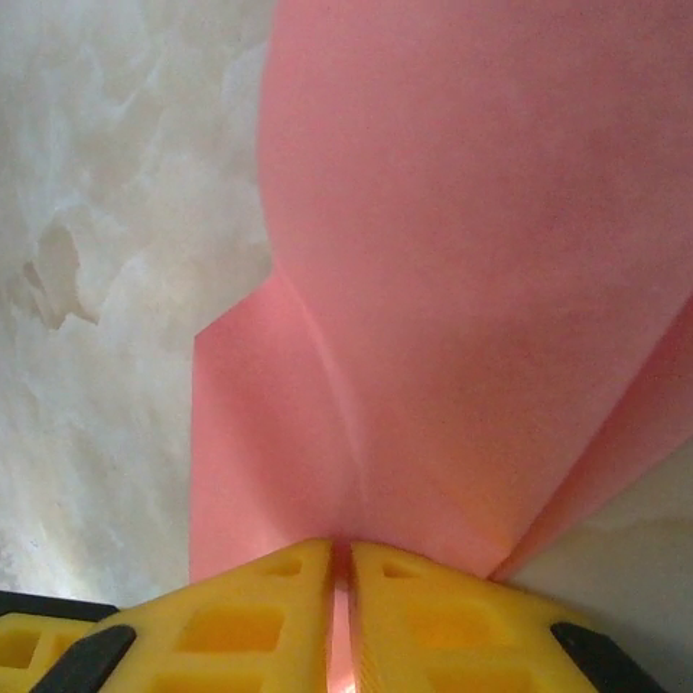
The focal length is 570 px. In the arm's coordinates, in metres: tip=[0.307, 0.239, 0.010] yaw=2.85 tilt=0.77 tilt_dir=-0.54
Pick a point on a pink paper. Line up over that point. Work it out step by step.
Pink paper: pixel (517, 295)
Where the gripper would land: (353, 567)
Gap right in the image ≈ 0.025 m
Gap up in the image ≈ 0.048 m
Image right, in the arm's axes = (cos(yaw), sin(yaw)) = (cos(2.85), sin(2.85)) = (-0.958, 0.287)
Image up, in the arm's axes = (-sin(yaw), cos(yaw)) = (-0.287, -0.958)
Move = gap right · image right + gap up · image up = 0.025 · (-0.958, 0.287) + 0.048 · (-0.287, -0.958) = (-0.038, -0.039) m
Target = tip + move = (0.307, 0.239) + (-0.038, -0.039) = (0.269, 0.200) m
Distance to move = √((-0.038)² + (-0.039)²) = 0.054 m
Lined up already (within 0.02 m)? 0.054 ≥ 0.02, so no
